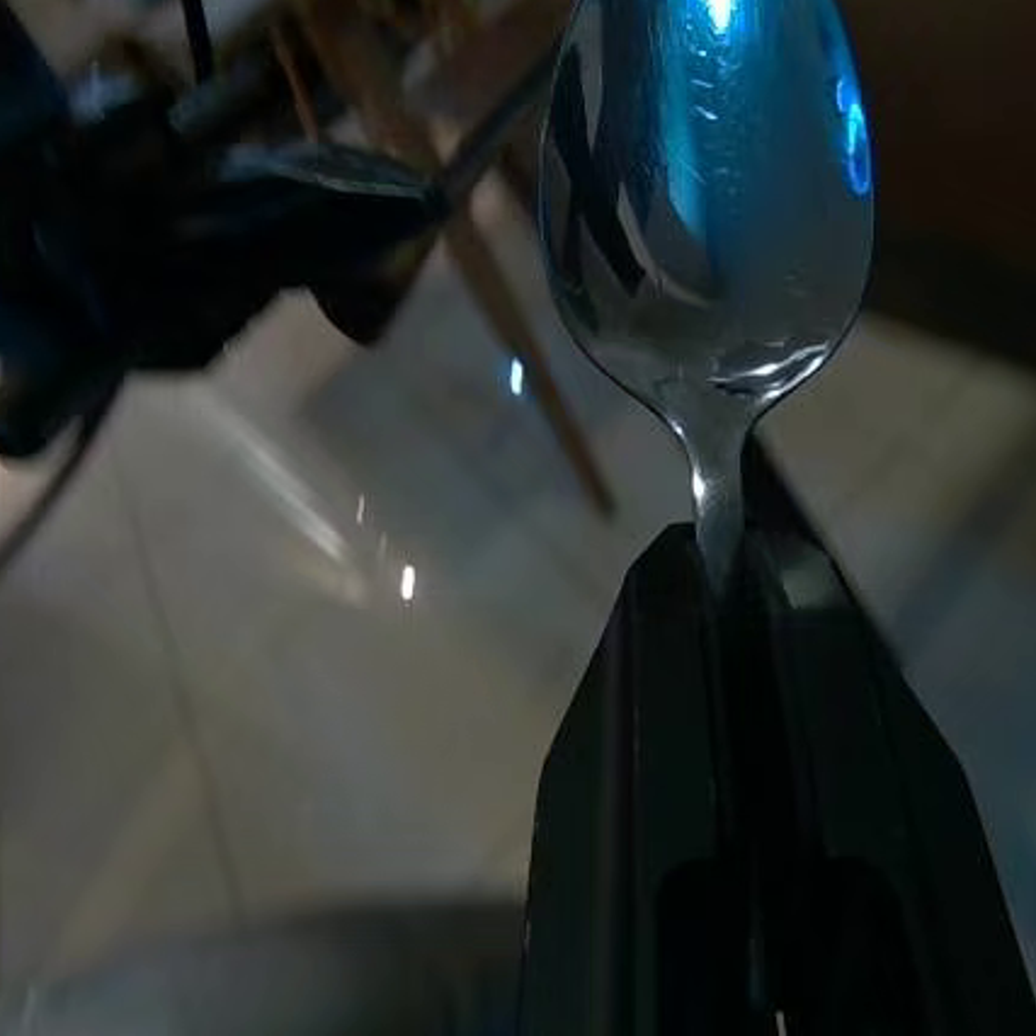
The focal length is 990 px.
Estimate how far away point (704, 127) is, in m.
0.115
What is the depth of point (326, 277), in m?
0.212
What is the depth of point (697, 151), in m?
0.115
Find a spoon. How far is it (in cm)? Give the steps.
Location: (707, 149)
Edges: (542, 234), (869, 234)
Apparent size = 869 - 542 = 327 px
Physical size ≈ 4.1 cm
Depth = focal length · physical size / apparent size = 990 · 4.1 / 327 = 12.4 cm
